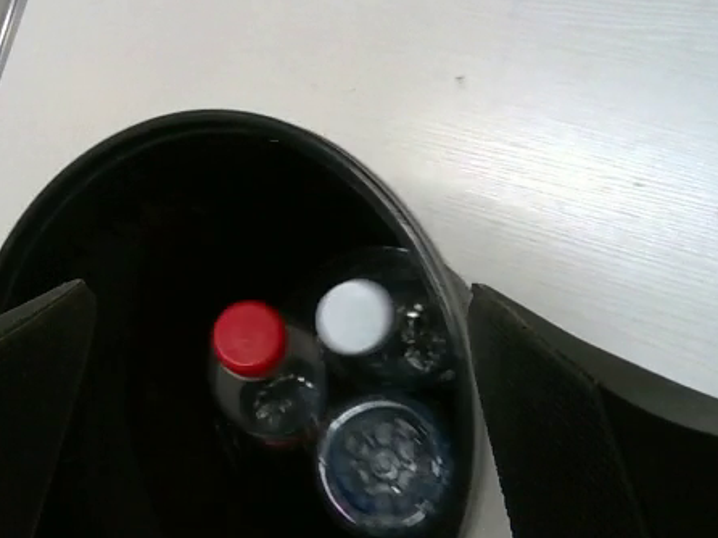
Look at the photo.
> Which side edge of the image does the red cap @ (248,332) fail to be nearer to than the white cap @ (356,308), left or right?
right
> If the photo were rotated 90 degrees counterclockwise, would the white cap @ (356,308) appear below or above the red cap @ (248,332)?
above
